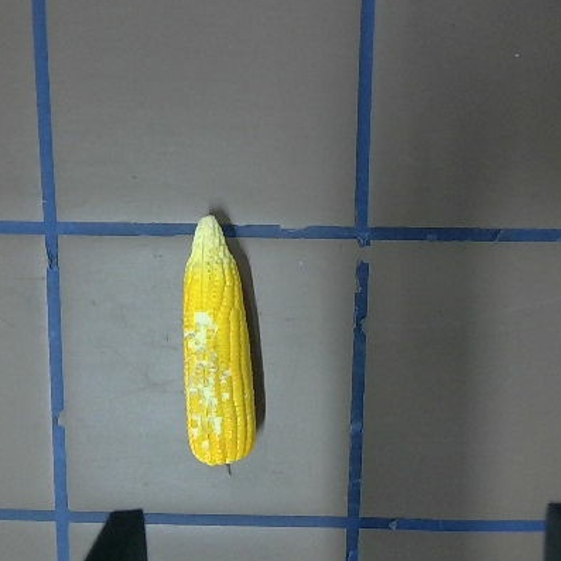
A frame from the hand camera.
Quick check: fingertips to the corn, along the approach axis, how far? 31.1cm
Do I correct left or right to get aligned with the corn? left
